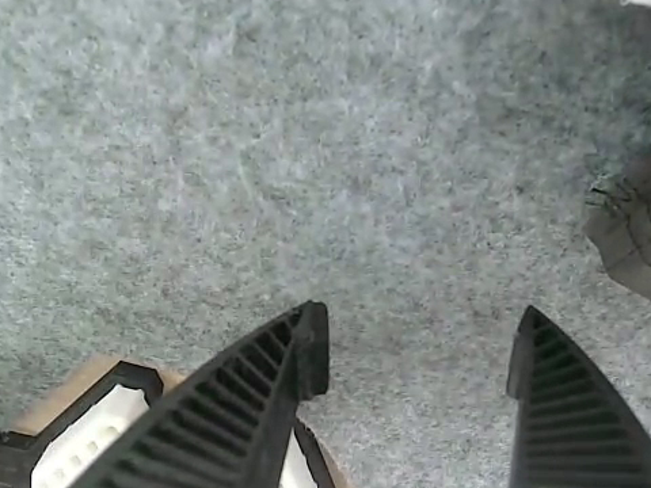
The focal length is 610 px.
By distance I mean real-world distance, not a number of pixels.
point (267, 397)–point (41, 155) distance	120 millimeters
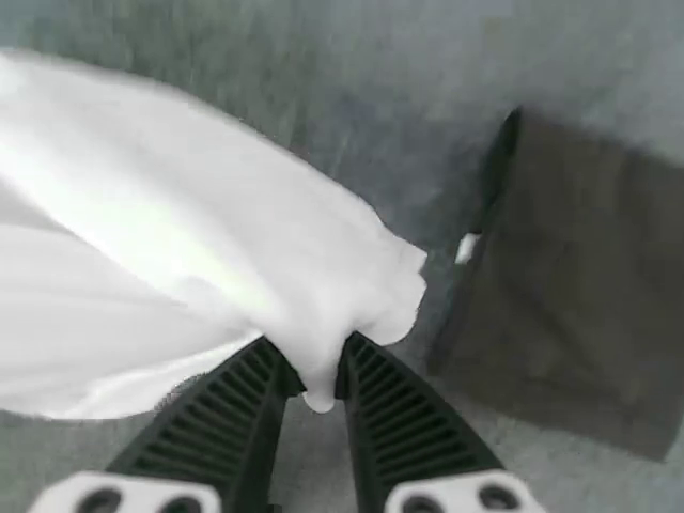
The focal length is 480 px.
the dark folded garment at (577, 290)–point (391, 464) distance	224 millimeters
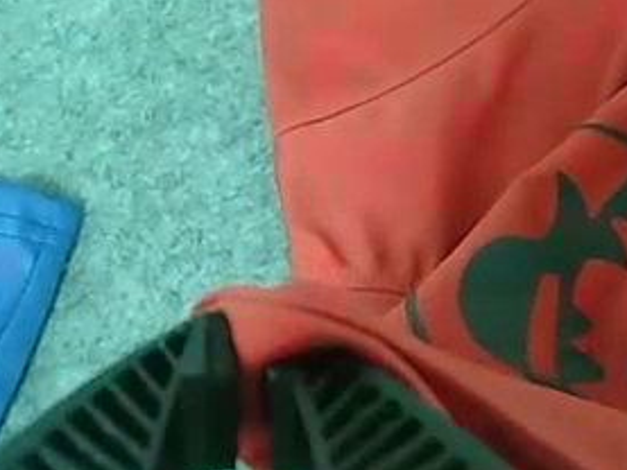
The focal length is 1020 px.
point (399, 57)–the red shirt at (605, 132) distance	71 millimeters
